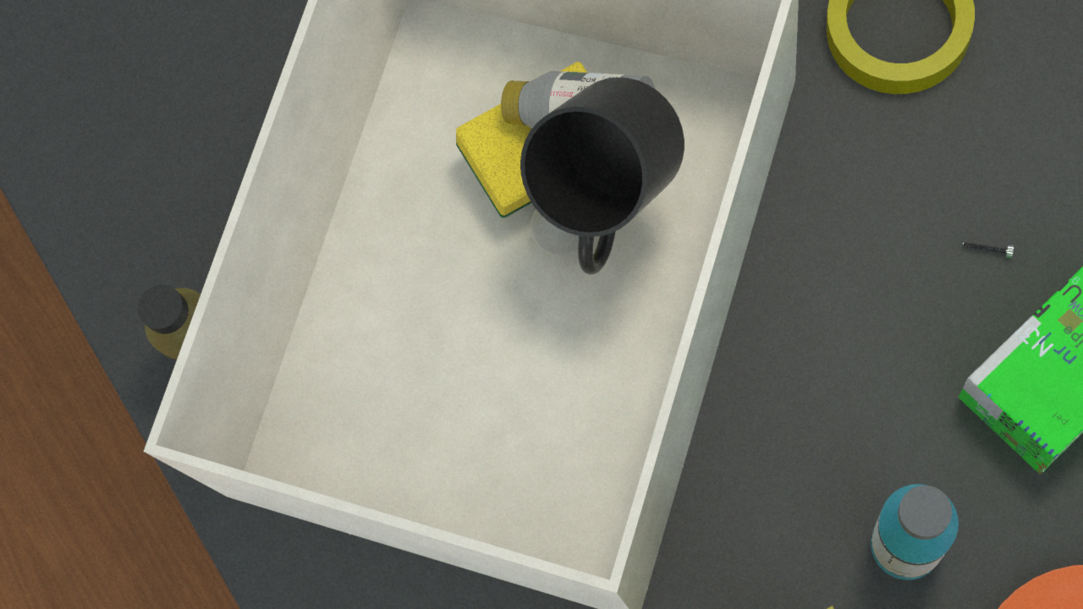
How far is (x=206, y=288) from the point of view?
1.07 m

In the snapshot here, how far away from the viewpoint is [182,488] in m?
1.21

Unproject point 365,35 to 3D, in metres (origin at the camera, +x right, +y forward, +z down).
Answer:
(-0.125, 1.218, -0.190)

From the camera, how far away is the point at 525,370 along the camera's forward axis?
1202mm

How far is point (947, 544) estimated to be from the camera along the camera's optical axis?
3.386ft

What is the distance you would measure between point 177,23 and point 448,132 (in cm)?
23.4

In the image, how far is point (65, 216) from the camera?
1281 mm

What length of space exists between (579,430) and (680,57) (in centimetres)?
28.2

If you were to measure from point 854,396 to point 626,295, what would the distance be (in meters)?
0.17

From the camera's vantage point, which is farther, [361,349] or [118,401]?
[118,401]

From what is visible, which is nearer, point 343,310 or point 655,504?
point 655,504

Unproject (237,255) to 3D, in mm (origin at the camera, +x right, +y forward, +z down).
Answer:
(-193, 1093, -31)

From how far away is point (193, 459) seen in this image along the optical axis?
1040 millimetres

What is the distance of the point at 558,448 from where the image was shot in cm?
118.4

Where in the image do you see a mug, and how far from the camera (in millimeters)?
(601, 161), 1139 millimeters

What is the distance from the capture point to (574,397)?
1.19m

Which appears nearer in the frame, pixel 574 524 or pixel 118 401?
pixel 574 524

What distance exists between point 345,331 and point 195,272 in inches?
4.89
